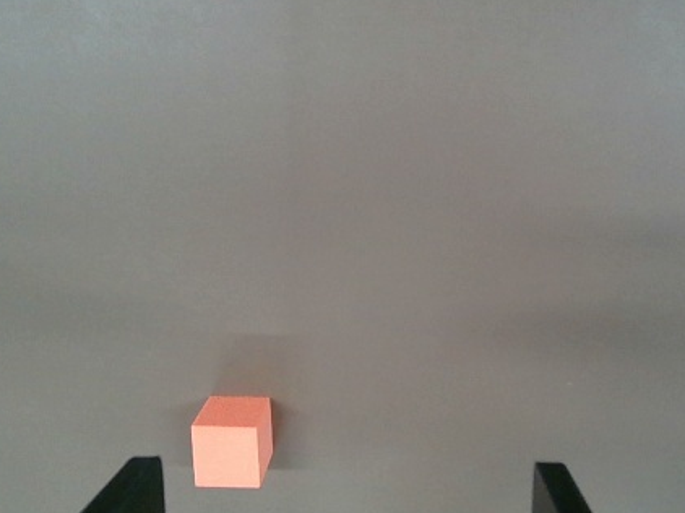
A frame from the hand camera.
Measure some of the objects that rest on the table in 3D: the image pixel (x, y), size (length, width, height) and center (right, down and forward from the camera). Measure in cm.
- orange cube: [231, 435], [6.7, 6.6, 5.9], [-9.8, 17.2, 60.9] cm

